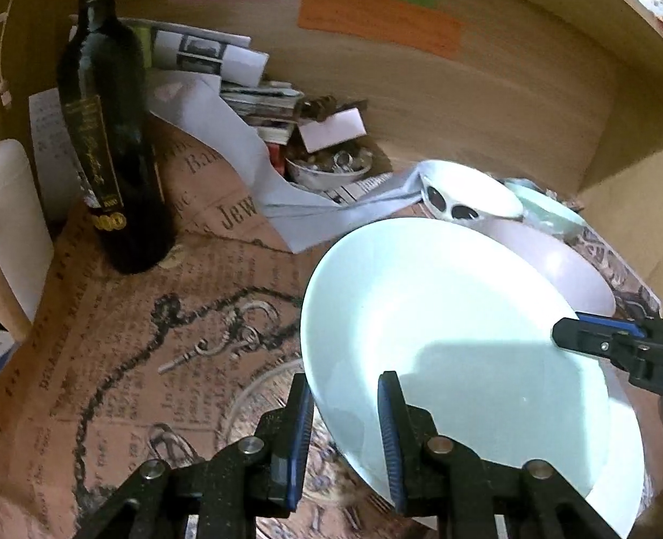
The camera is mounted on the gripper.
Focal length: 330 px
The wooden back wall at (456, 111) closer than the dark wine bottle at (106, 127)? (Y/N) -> N
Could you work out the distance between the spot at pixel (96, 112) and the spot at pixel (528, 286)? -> 31.1 centimeters
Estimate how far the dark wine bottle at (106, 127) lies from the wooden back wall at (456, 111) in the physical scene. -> 42.5 centimeters
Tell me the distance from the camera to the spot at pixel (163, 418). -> 16.1 centimeters
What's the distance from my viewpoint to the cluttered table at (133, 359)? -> 19.0 centimeters
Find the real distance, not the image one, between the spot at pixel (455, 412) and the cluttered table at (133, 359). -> 20.0 centimeters
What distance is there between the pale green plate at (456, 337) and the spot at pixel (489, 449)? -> 5.7 centimeters
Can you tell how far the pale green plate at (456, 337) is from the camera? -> 15.2 centimeters
